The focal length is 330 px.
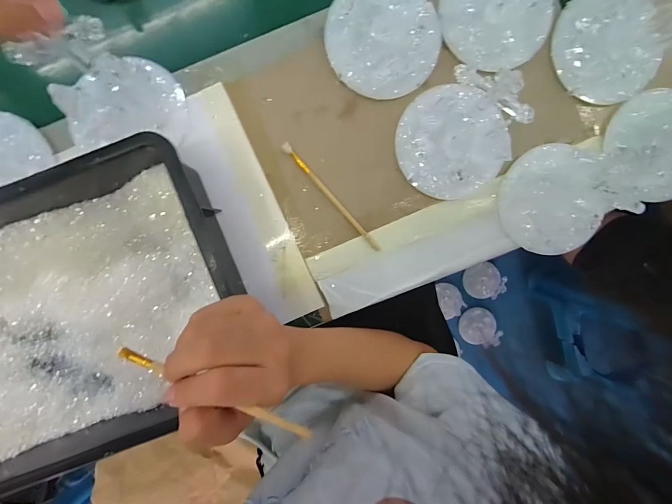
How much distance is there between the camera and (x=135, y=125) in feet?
1.278

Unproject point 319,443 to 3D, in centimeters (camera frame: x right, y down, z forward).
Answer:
(-1.7, 19.4, 33.4)

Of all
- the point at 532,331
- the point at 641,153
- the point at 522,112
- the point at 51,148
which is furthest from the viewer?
the point at 532,331

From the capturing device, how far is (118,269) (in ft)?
1.294

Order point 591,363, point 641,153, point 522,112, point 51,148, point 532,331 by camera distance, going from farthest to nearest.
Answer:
point 532,331
point 591,363
point 51,148
point 641,153
point 522,112

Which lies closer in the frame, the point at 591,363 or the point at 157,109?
the point at 157,109

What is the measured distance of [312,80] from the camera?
1.285 feet

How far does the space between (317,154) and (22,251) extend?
345mm

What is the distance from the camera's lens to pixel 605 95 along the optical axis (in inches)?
14.98

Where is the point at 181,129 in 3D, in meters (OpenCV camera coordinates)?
(-0.178, -0.141, 0.396)

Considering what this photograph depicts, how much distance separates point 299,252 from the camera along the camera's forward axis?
1.342 ft

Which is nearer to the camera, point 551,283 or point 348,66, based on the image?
point 348,66

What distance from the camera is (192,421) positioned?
0.710ft

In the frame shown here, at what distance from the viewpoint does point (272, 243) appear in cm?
40.9

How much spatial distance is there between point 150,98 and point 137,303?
9.20 inches

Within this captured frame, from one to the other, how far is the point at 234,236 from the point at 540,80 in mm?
411

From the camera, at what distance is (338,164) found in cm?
39.4

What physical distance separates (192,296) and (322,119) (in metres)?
0.261

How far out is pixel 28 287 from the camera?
0.399 m

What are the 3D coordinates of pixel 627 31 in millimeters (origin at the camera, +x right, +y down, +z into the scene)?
(316, -240, 345)

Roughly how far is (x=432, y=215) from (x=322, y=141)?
0.160 m

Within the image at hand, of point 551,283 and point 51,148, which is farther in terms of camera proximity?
point 551,283

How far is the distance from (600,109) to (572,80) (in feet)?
0.175
